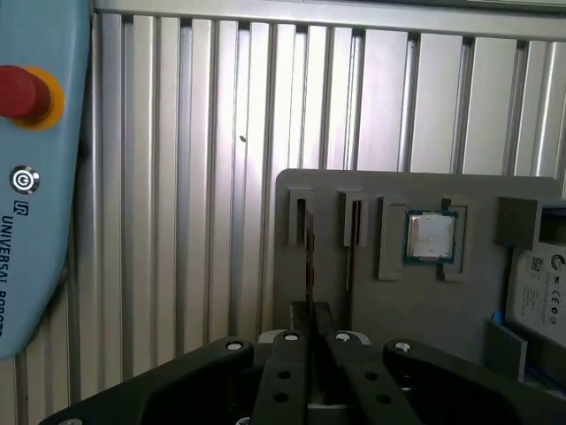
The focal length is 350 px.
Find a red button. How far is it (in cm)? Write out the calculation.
Position in the image: (24, 95)
Edge pixels: (25, 69), (25, 118)
Span in pixels = 118 - 69 = 49 px
Physical span ≈ 2.6 cm
Depth = focal length × physical span / span in pixels = 350 × 2.6 / 49 = 18.6 cm
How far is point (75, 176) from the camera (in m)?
0.246
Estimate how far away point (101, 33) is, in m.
0.236
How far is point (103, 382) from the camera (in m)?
0.263
